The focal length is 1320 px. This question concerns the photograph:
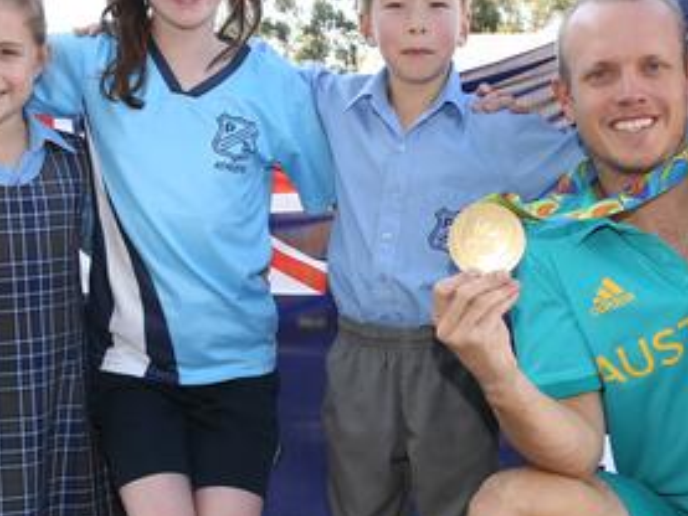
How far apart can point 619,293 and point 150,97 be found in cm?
136

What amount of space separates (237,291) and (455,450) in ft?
2.39

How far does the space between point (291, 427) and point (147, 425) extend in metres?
1.07

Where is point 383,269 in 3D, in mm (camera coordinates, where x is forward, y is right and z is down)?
(3512, 106, 30)

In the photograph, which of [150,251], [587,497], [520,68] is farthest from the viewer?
[520,68]

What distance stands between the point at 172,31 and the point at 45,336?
902 mm

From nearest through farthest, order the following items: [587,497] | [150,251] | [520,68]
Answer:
[587,497], [150,251], [520,68]

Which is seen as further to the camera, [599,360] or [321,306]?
[321,306]

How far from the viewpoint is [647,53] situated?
304 centimetres

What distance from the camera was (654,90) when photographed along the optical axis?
3048 mm

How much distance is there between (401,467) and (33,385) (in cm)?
101

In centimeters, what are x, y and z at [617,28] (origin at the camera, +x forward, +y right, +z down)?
(306, 64, -53)

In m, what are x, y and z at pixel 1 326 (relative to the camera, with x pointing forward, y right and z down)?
(3.50, -0.90, 0.18)

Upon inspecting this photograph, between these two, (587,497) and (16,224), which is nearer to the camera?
(587,497)

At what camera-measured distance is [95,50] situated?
369 cm

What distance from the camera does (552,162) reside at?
3645mm

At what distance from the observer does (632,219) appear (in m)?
3.17

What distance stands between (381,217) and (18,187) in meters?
0.97

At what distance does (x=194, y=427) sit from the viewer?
3.56 m

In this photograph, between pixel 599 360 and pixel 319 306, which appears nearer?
pixel 599 360

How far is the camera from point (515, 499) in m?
2.95

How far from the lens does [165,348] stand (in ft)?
11.4

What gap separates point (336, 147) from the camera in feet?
12.0
